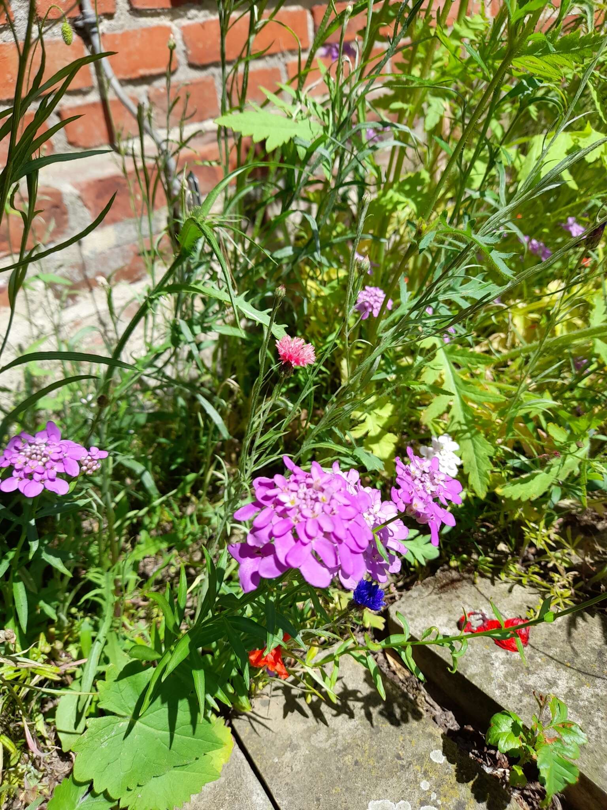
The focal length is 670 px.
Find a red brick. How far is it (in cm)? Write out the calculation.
Location: (240, 34)
Endpoints: (186, 45), (306, 27)
Span in the image = sqrt((306 - 186)^2 + (45 - 27)^2) = 121 px
Physical span: about 19.0 cm
Depth = focal length * physical span / span in the image = 670 * 19.0 / 121 = 105.2 cm
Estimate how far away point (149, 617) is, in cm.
86.9
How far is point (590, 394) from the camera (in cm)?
101.5
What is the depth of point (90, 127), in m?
0.950
